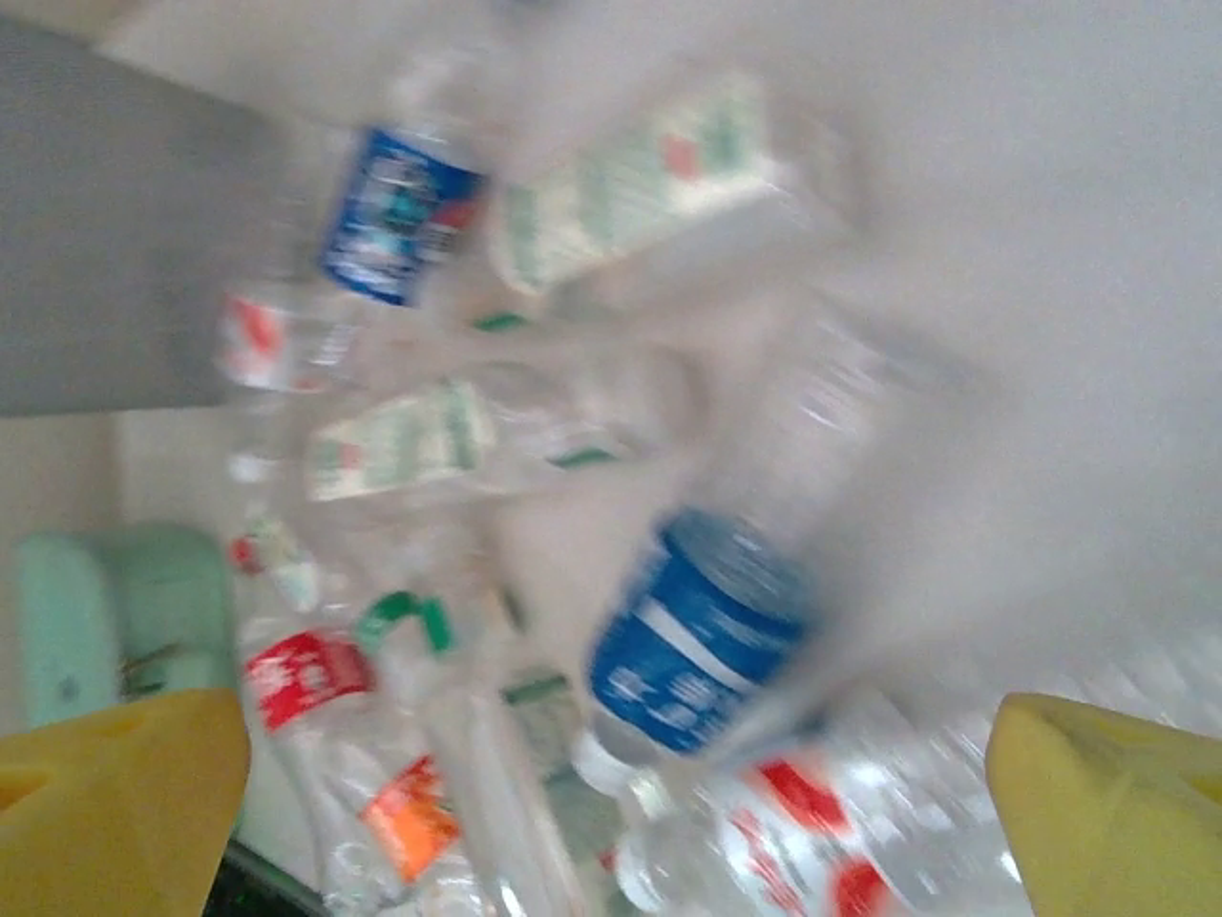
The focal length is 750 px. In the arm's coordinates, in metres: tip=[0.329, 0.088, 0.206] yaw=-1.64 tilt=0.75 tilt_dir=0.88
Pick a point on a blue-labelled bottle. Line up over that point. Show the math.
Blue-labelled bottle: pixel (718, 606)
Where the gripper would land: (967, 534)
Error right in the image ≈ -0.062 m
Error up in the image ≈ -0.023 m
Image right, in the arm's axes = (cos(yaw), sin(yaw)) = (cos(-1.64), sin(-1.64)) = (-0.069, -0.998)
Image up, in the arm's axes = (-sin(yaw), cos(yaw)) = (0.998, -0.069)
Move = error right × image right + error up × image up = -0.062 × (-0.069, -0.998) + (-0.023) × (0.998, -0.069) = (-0.019, 0.063) m
New position = tip + move = (0.329, 0.088) + (-0.019, 0.063) = (0.310, 0.151) m
Distance to move = √((-0.019)² + 0.063²) = 0.066 m
Lined up before moving (within 0.02 m)? 0.066 ≥ 0.02, so no
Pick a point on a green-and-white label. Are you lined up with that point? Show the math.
Green-and-white label: pixel (434, 434)
Where the gripper would land: (967, 534)
Error right in the image ≈ -0.207 m
Error up in the image ≈ 0.030 m
Image right, in the arm's axes = (cos(yaw), sin(yaw)) = (cos(-1.64), sin(-1.64)) = (-0.069, -0.998)
Image up, in the arm's axes = (-sin(yaw), cos(yaw)) = (0.998, -0.069)
Move = error right × image right + error up × image up = -0.207 × (-0.069, -0.998) + 0.030 × (0.998, -0.069) = (0.044, 0.205) m
New position = tip + move = (0.329, 0.088) + (0.044, 0.205) = (0.373, 0.293) m
Distance to move = √(0.044² + 0.205²) = 0.210 m
Lined up (within 0.02 m)? 0.210 ≥ 0.02, so no
